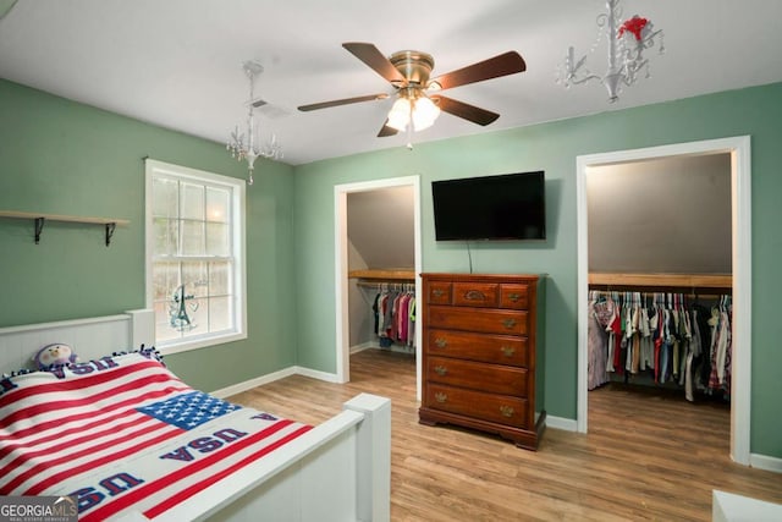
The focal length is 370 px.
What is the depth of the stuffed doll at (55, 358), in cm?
231.3
